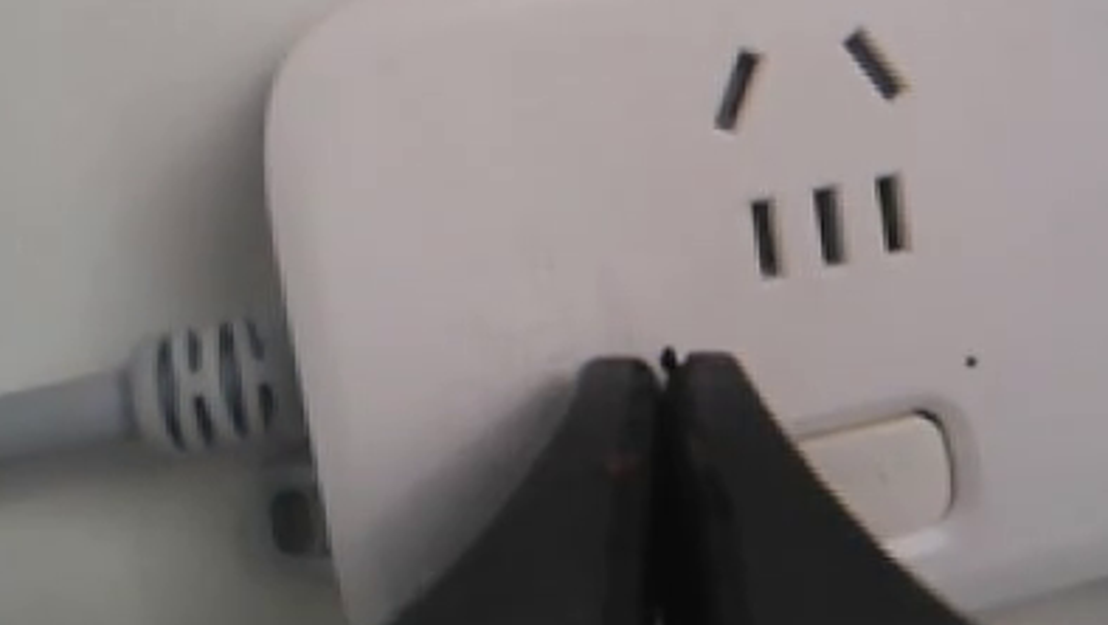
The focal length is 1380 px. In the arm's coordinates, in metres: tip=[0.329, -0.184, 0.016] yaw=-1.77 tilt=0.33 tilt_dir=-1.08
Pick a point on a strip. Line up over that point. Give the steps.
Strip: at (594, 184)
Going straight down, the gripper lands at: (582, 398)
Error right in the image: about -0.004 m
Error up in the image: about 0.028 m
Image right, in the arm's axes = (cos(yaw), sin(yaw)) = (cos(-1.77), sin(-1.77)) = (-0.198, -0.980)
Image up, in the arm's axes = (-sin(yaw), cos(yaw)) = (0.980, -0.198)
Move = error right * image right + error up * image up = -0.004 * (-0.198, -0.980) + 0.028 * (0.980, -0.198) = (0.028, -0.002) m
Goal = tip + move = (0.329, -0.184) + (0.028, -0.002) = (0.357, -0.186) m
Length of the move = sqrt(0.028^2 + (-0.002)^2) = 0.028 m
Lined up to begin with (within 0.02 m)? 0.028 >= 0.02, so no
